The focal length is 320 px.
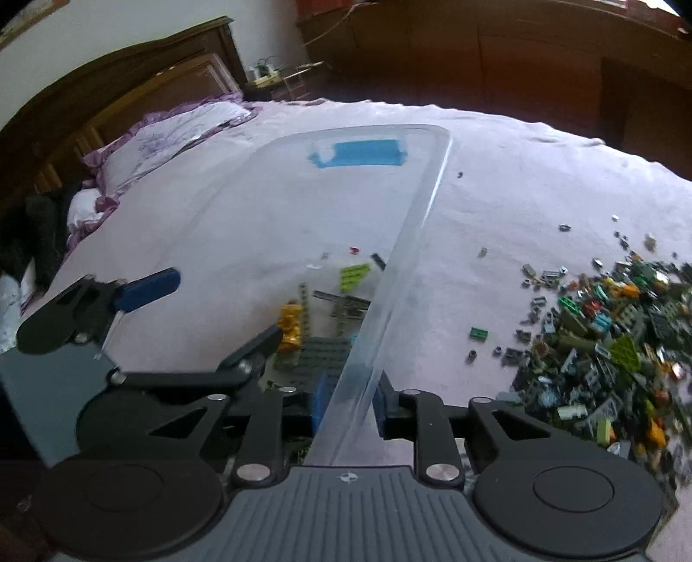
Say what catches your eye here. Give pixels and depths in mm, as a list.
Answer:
- headboard (129,82): 962 mm

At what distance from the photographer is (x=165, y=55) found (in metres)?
1.018

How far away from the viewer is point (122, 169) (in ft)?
3.109

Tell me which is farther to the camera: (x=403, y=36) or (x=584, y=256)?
(x=403, y=36)

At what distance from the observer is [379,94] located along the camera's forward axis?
1491 mm

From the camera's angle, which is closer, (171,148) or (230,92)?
(171,148)

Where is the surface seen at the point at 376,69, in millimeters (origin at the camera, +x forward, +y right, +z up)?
(1387, 145, 1251)

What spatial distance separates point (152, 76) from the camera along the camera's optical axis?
1035 millimetres

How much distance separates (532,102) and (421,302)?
130.4 centimetres

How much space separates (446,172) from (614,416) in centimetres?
41.2

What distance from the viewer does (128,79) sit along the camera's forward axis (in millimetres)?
950

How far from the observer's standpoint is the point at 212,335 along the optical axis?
0.345 metres

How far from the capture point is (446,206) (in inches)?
15.73

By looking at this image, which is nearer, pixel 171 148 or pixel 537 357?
pixel 537 357

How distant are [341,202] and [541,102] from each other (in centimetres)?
118.7

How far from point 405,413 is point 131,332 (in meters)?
0.443

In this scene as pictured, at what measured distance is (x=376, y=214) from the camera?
16.58 inches

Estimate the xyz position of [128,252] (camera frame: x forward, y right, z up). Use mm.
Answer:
(559, -470, 107)
